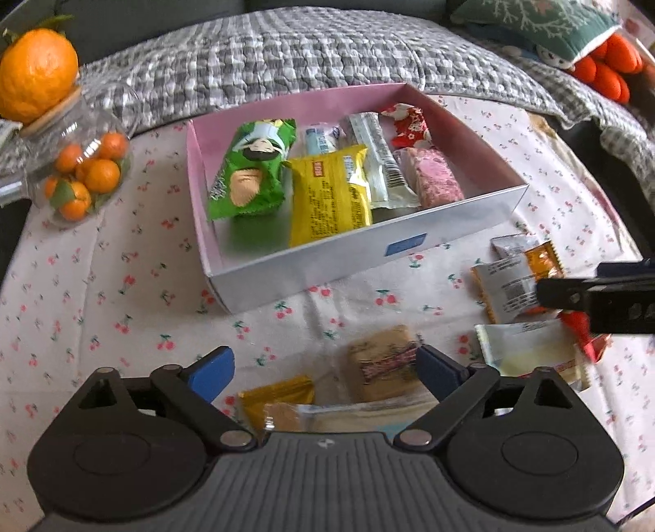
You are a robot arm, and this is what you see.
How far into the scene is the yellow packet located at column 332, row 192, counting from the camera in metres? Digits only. 0.199
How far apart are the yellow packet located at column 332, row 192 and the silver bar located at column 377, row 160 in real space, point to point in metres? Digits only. 0.061
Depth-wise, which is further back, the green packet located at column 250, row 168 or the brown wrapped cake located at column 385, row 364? green packet
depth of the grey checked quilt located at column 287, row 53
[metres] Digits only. 0.309
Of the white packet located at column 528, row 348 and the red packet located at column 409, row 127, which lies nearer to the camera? white packet
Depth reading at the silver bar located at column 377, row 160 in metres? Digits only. 0.230
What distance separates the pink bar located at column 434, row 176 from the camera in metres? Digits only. 0.225
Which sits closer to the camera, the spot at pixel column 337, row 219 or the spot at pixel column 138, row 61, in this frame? spot at pixel column 337, row 219
